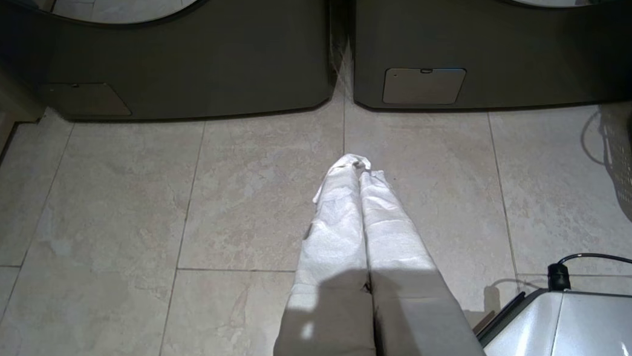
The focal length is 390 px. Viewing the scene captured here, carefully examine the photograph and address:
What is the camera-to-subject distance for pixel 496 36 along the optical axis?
74.9 centimetres

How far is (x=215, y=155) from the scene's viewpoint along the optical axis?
0.95 metres

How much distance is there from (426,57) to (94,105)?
29.73 inches

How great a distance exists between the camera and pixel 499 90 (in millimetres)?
883

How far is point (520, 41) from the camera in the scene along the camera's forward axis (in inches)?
29.92

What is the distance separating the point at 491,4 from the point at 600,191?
0.47 m

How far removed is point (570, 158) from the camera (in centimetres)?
87.7

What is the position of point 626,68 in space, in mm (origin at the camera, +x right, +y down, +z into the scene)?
(650, -230, 827)

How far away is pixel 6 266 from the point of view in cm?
87.9

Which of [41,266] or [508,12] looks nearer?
[508,12]

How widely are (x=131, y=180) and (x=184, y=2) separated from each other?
454 millimetres

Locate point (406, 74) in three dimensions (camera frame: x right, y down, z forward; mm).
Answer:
(190, -219, 848)

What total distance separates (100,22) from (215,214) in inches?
16.79

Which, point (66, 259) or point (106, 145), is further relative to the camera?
point (106, 145)

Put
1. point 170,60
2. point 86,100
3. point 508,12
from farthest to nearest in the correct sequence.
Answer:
point 86,100 > point 170,60 > point 508,12

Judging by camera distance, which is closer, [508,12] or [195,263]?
[508,12]

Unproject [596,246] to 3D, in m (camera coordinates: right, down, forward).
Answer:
(0.564, 0.138, 0.779)

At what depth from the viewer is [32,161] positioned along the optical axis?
99.7 centimetres

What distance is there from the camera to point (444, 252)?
0.80 meters

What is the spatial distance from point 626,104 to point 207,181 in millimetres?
1003

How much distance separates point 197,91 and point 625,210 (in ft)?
3.12

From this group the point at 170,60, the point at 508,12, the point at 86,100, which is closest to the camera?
the point at 508,12

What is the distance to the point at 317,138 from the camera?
37.57 inches
